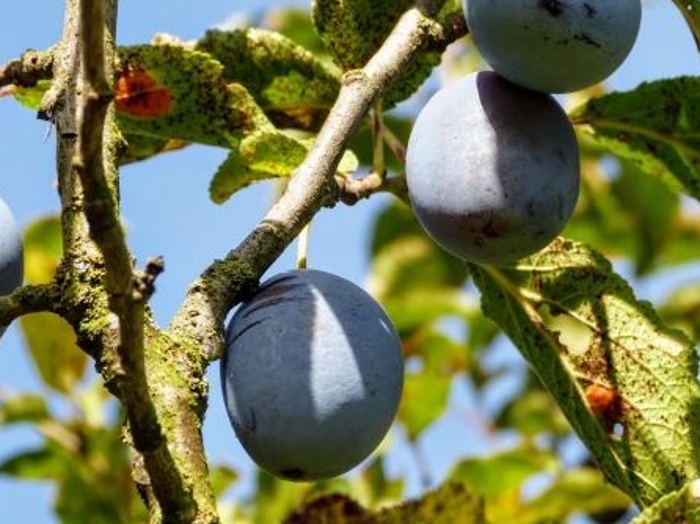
[request] Measure how much further back the brown spot on leaf at pixel (142, 94) is relative to the plum at pixel (311, 375). [m] Roughly is fine. Digits only.
[reply] 0.05
[request] Camera distance of the point at (251, 258), in m? Roughly is fine. Digits only.
[reply] 0.29
[request] What's the range from the camera to the point at (647, 355), in m? Roughly is fine. Digits only.
[reply] 0.35
